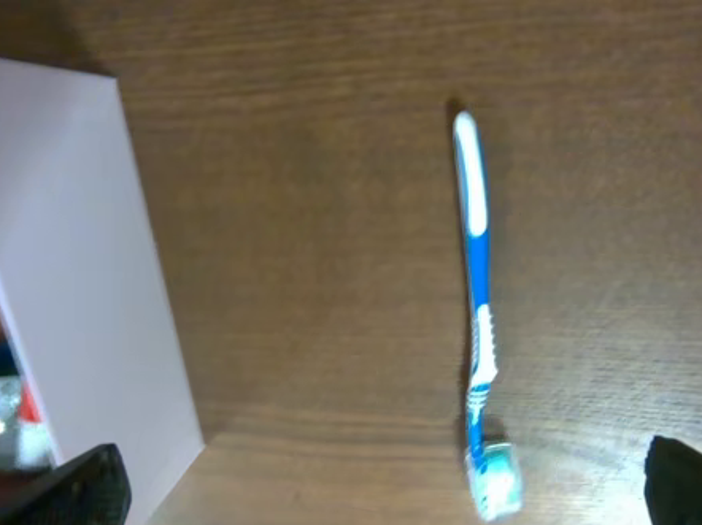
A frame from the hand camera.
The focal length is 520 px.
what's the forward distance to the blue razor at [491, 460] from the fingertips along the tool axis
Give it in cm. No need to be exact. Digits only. 12
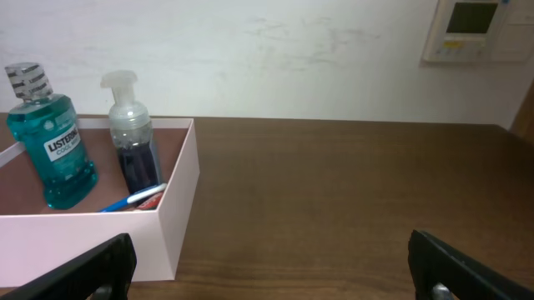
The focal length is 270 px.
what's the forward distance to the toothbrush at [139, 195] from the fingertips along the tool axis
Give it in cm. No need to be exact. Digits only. 20
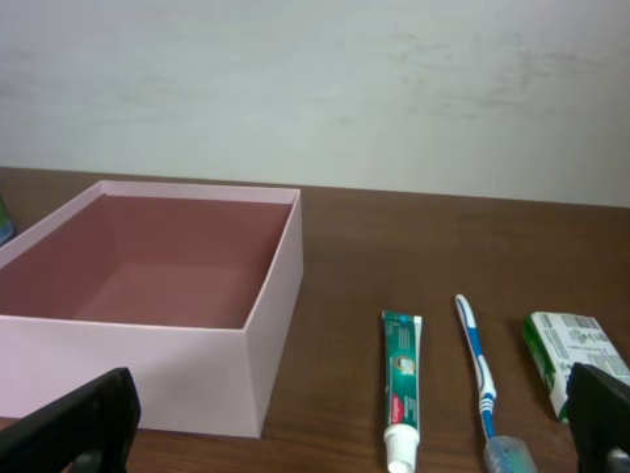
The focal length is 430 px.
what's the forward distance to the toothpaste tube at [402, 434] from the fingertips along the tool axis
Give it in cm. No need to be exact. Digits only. 11
